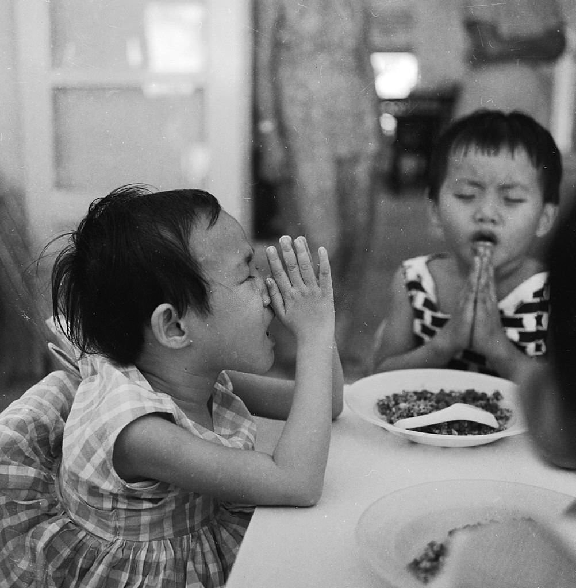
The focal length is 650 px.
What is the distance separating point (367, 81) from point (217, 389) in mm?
582

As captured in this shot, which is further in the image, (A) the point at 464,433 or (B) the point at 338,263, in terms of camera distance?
(B) the point at 338,263

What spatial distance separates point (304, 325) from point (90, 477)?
0.29m

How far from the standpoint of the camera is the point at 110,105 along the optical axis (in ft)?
3.08

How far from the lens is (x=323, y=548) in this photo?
1.87 ft

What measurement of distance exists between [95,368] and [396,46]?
2.35 ft

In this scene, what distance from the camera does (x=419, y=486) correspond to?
0.63 metres

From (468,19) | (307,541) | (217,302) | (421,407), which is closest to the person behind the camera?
(307,541)

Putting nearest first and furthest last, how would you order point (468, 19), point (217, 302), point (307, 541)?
point (307, 541) < point (217, 302) < point (468, 19)

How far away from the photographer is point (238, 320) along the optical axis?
74 centimetres

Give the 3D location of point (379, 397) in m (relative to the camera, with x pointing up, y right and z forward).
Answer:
(-0.15, 0.13, 0.91)

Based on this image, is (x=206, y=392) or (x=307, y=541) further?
(x=206, y=392)

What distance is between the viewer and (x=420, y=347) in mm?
1245

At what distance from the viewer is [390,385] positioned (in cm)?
94

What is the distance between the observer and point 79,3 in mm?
896

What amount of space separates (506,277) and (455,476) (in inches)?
22.2

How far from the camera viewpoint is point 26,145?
37.9 inches

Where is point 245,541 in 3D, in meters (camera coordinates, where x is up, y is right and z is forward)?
(-0.22, -0.04, 0.57)

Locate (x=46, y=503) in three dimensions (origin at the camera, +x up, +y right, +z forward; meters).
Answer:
(-0.24, -0.28, 0.74)

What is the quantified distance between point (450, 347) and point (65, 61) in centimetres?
81

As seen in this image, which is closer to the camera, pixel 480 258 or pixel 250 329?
pixel 250 329

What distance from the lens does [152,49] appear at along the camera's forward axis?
0.93m

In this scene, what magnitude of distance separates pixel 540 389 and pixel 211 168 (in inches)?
23.8
